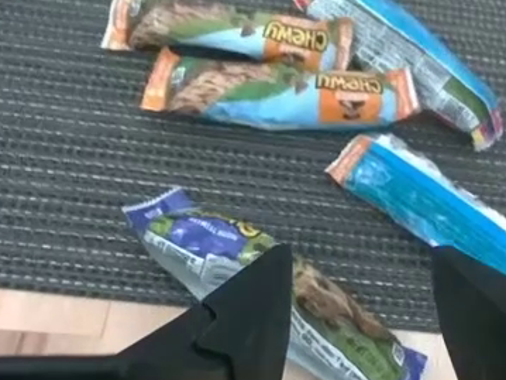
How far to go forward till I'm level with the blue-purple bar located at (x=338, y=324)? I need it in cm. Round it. 5 cm
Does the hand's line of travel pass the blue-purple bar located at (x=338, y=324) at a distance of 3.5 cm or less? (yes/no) No
